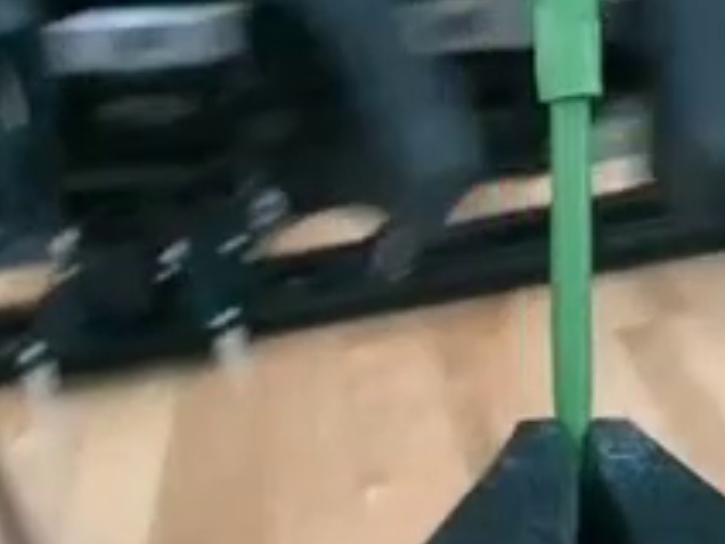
From the camera, how far is point (265,460)? Answer: Depth: 52.8 cm.
Point (265,460) and point (706,405): distance? Answer: Estimated: 20.8 cm.
What's the range from the camera to point (706,405)? Answer: Point (706,405) sits about 50.2 cm away.
Please tell me whether point (617,326) or point (398,141) is farther from the camera. Answer: I think point (617,326).
What's the range from the camera to point (63,42)? Answer: Its depth is about 20.7 cm.
Distance of point (176,66) from the lens? Answer: About 20.9 cm.
Give the depth of point (483,446) relative to the camera. Answer: Somewhere near 50.6 cm.
